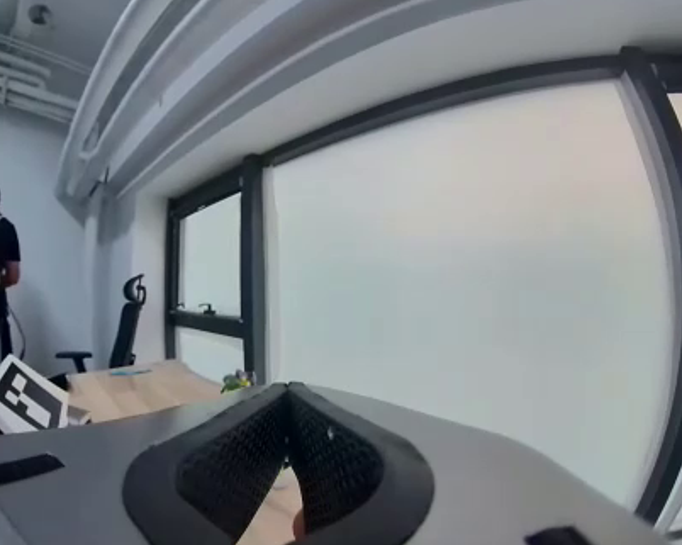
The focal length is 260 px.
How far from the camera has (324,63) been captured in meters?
0.700

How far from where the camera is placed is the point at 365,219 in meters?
1.020

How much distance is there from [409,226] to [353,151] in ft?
1.342

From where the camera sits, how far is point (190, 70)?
0.792 metres

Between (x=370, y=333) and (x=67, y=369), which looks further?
(x=67, y=369)

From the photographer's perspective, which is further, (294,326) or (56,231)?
(56,231)

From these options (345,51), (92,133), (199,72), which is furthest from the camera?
(92,133)

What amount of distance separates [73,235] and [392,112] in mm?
2675

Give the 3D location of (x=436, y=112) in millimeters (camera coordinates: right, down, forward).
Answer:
(386, -598, 883)

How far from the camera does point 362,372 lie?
39.75 inches

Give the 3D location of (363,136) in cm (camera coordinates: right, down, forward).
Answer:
(11.3, -57.2, 102.2)

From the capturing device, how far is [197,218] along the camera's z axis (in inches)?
60.22

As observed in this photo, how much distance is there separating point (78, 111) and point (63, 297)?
1663mm

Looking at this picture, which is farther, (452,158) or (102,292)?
(102,292)

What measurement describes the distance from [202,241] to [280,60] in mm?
1168

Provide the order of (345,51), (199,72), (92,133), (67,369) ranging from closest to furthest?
1. (345,51)
2. (199,72)
3. (92,133)
4. (67,369)

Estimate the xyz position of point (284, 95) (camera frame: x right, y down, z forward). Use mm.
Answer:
(-184, -645, 801)

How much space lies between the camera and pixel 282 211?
1214 mm

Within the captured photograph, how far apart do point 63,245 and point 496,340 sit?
3012 mm

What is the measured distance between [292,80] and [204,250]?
1158 mm

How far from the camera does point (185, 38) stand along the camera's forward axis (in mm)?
605

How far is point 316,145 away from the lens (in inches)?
43.07

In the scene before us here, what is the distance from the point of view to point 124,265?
145.4 cm
